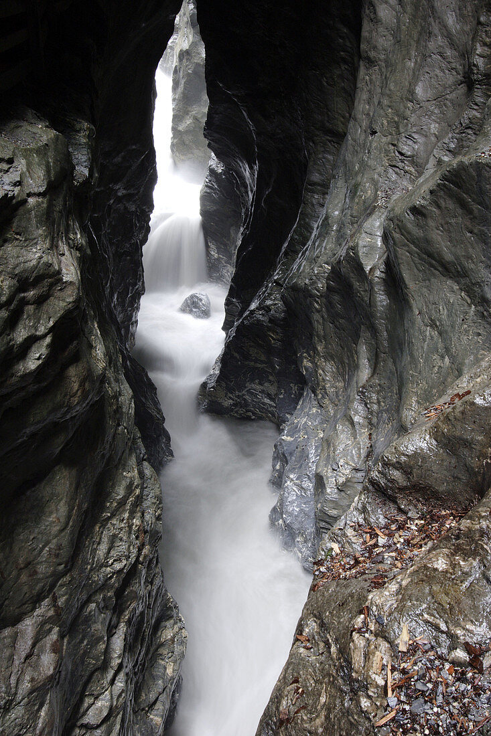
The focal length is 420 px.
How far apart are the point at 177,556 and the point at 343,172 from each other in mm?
6715

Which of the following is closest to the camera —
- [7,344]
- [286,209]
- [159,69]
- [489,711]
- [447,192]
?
[489,711]

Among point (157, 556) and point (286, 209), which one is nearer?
point (157, 556)

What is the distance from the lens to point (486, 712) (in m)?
1.63

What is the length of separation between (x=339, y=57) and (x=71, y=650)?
8266mm

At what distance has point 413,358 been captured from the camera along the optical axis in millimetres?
3865

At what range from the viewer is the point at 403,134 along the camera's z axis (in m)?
5.12

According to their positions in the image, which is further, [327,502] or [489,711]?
[327,502]

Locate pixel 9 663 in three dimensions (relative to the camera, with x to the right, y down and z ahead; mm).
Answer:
(-1680, 2108, 3002)

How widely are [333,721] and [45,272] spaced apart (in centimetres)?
310

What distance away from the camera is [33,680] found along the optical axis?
3.06m

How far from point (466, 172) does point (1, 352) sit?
3.62m

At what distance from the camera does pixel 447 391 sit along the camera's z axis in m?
3.10

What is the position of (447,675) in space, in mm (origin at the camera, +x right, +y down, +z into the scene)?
(846, 1292, 1768)

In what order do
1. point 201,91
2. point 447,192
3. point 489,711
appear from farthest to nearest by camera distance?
point 201,91
point 447,192
point 489,711

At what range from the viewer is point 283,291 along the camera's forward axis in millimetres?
7539

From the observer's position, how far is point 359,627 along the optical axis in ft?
7.02

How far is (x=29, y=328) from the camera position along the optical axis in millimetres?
2781

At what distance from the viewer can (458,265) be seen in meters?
3.51

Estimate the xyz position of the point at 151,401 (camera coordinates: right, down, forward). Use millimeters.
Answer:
(-2079, 745, 9273)

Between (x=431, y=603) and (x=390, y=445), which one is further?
(x=390, y=445)

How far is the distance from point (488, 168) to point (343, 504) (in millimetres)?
3592

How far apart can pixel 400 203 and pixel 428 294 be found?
1.13 metres
